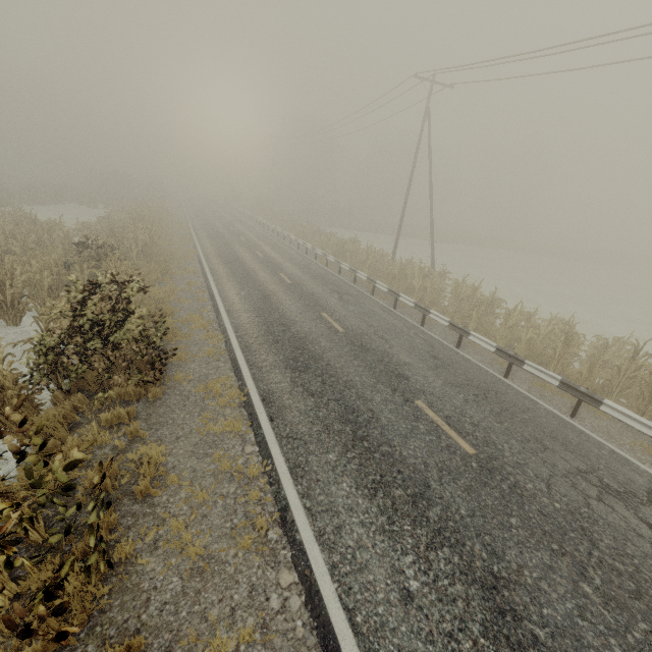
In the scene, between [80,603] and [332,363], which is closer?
[80,603]

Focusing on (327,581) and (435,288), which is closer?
(327,581)

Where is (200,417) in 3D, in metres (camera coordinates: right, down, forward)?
(-2.61, 1.89, 6.76)

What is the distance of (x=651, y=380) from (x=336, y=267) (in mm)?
16737

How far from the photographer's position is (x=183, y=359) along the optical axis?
28.7 feet

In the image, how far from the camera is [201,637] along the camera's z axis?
11.7ft

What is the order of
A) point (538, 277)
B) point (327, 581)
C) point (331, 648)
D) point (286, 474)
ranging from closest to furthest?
1. point (331, 648)
2. point (327, 581)
3. point (286, 474)
4. point (538, 277)

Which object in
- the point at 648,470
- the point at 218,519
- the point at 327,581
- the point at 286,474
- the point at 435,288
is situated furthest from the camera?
the point at 435,288

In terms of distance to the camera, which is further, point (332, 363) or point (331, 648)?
point (332, 363)

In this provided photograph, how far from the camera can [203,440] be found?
20.4ft

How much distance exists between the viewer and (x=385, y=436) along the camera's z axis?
258 inches

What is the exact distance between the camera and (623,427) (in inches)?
333

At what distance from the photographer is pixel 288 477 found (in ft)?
18.0

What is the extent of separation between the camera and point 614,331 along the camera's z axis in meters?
18.8

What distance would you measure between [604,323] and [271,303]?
20.7m

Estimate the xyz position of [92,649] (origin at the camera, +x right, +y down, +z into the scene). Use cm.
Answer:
(-242, 335, 337)

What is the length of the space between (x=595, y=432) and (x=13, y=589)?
11.1m

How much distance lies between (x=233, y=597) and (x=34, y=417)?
448 cm
